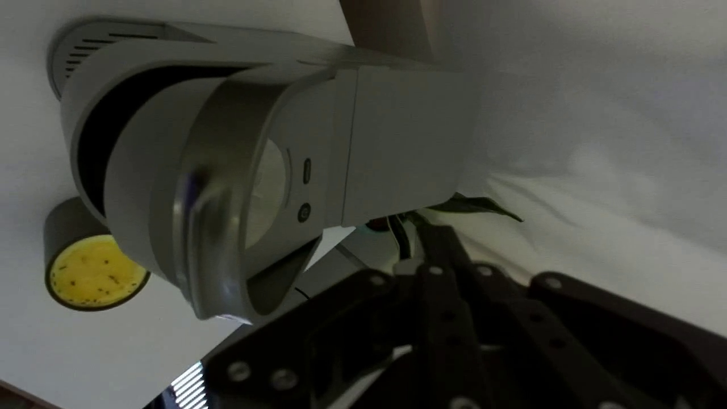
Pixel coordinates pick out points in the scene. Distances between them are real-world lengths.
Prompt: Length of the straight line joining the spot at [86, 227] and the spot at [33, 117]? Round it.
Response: Roughly 0.12 m

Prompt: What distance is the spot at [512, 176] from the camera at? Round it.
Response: Roughly 0.84 m

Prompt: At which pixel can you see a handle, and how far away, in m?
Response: [221, 182], 0.16 m

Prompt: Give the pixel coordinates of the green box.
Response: Not in frame

